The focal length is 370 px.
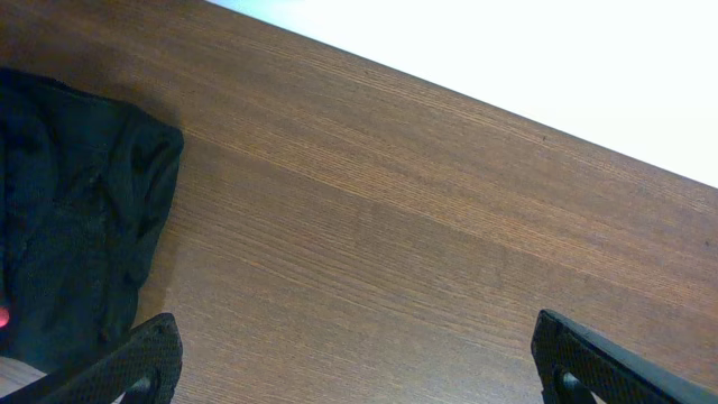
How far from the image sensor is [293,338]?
351 mm

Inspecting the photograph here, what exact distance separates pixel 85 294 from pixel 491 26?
39.7 cm

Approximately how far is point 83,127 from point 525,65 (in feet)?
1.252

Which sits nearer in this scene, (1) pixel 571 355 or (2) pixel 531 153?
(1) pixel 571 355

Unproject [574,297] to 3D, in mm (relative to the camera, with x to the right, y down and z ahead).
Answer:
(229, 101, 385)

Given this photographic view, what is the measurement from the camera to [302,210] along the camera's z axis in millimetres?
371

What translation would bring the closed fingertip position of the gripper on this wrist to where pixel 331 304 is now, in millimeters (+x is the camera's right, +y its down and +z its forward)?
(-27, 67, 264)

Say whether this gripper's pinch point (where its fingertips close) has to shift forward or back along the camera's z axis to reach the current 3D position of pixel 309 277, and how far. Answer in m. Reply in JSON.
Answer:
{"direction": "forward", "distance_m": 0.266}

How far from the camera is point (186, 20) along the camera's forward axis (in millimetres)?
391

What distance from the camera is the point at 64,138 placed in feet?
0.916

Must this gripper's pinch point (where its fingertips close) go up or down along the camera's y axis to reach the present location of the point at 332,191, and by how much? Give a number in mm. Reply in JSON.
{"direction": "up", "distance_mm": 46}

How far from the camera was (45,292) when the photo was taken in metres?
0.267

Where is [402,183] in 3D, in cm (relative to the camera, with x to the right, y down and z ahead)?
(4.4, -2.0, 38.5)

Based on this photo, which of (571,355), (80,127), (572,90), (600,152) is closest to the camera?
(571,355)

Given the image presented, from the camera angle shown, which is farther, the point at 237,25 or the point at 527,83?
the point at 237,25

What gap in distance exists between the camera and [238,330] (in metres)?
0.347

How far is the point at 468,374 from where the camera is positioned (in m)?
0.362

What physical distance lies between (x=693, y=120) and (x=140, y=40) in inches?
21.63

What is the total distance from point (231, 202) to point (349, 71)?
18.9 centimetres

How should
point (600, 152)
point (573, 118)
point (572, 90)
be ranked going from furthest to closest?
1. point (600, 152)
2. point (573, 118)
3. point (572, 90)

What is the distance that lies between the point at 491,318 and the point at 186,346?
0.987 ft

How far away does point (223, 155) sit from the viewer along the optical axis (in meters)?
0.372

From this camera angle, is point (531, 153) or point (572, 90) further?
point (531, 153)

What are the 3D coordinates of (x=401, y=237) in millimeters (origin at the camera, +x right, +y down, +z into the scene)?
(42, 36, 376)

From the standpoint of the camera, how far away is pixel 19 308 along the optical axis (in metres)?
0.260

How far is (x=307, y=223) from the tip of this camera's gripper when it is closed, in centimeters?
27.9

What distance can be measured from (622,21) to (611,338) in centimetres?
31.0
